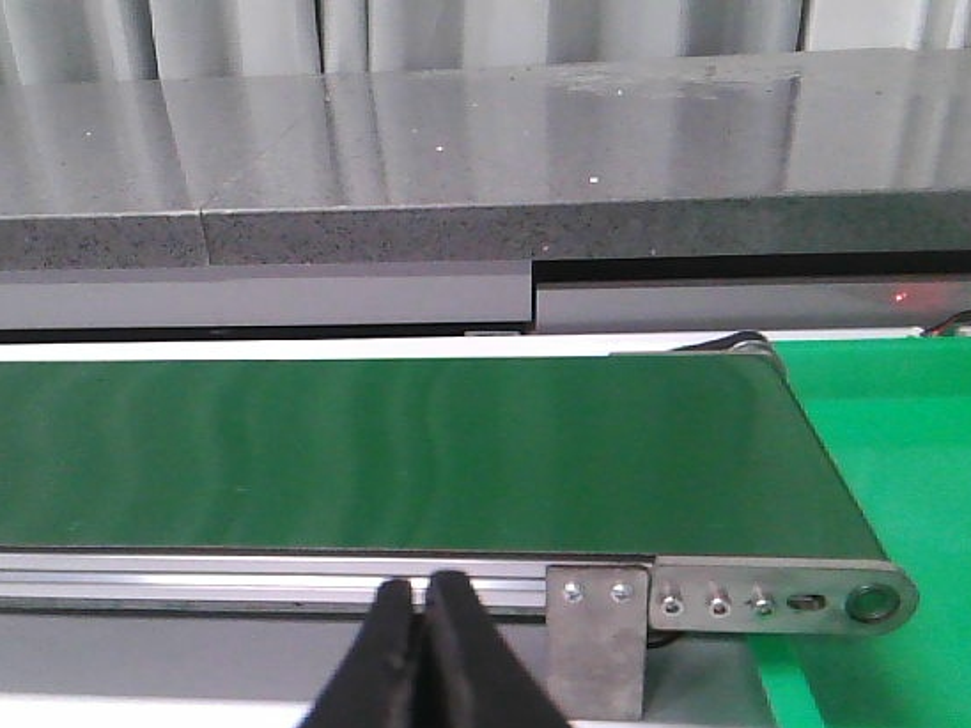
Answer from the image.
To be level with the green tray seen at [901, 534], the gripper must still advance 0.242 m.
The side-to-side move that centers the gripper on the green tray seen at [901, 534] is 0.213 m right.
